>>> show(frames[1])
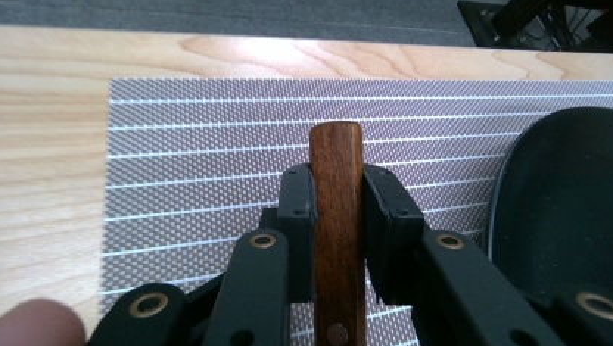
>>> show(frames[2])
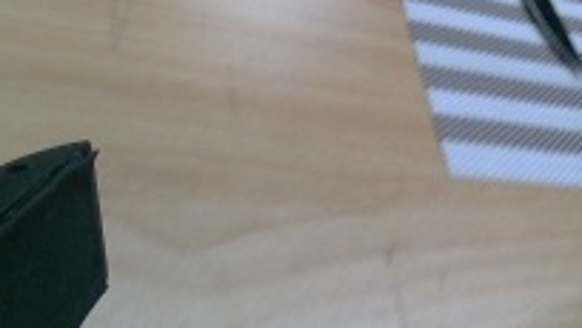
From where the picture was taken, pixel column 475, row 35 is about 9.6 inches away.
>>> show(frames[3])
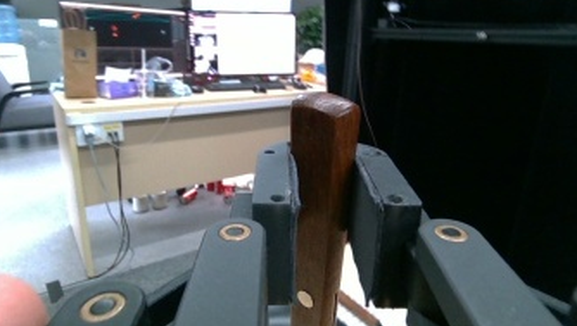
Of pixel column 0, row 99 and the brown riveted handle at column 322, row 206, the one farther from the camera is pixel column 0, row 99.
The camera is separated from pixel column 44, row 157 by 122.1 inches.
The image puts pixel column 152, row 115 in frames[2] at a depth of 7.0 inches.
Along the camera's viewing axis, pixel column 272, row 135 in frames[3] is 80.7 inches out.
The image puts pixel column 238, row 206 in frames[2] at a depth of 6.7 inches.
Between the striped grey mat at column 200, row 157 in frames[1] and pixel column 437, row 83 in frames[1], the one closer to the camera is the striped grey mat at column 200, row 157 in frames[1].
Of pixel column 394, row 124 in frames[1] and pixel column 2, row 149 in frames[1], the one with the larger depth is pixel column 394, row 124 in frames[1].
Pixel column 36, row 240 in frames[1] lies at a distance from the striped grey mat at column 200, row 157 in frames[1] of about 2.5 inches.
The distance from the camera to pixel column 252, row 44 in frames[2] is 8.0 inches.
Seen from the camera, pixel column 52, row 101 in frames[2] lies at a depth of 6.7 inches.
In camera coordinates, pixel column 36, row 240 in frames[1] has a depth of 4.3 inches.
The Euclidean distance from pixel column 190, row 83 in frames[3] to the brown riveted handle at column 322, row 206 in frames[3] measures 80.7 inches.
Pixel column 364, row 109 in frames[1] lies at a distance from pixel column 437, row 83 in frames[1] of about 2.2 inches.
